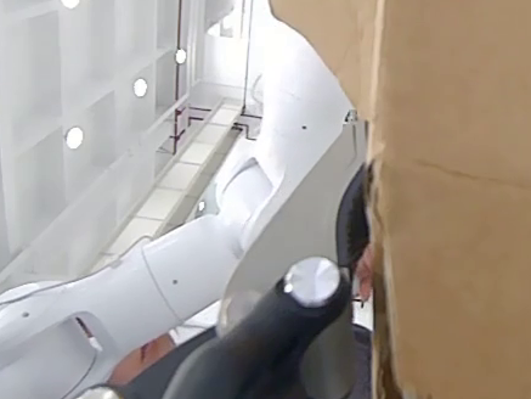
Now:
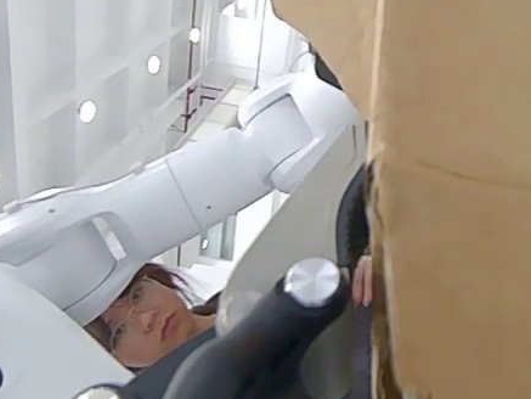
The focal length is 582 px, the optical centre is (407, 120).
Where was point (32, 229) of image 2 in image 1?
[7, 334]
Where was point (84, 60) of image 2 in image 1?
[69, 87]
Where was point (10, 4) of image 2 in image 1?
out of view
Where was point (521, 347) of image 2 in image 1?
moved
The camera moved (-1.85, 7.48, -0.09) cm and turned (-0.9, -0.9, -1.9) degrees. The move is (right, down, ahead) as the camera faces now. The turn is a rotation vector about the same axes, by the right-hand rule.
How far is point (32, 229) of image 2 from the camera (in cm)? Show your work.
In image 1: (7, 334)
Lens distortion: too large to triangulate
Depth by eye ≈ 52.3 cm
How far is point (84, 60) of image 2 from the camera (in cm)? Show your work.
In image 1: (69, 87)
Lens distortion: small
Corrected for the turn = (69, 87) rotated by (0.9, 0.9, 1.9) degrees = (82, 67)
Shift in y = 67 - 60 = 7 px, too small to triangulate
Depth by eye ≈ 578.1 cm
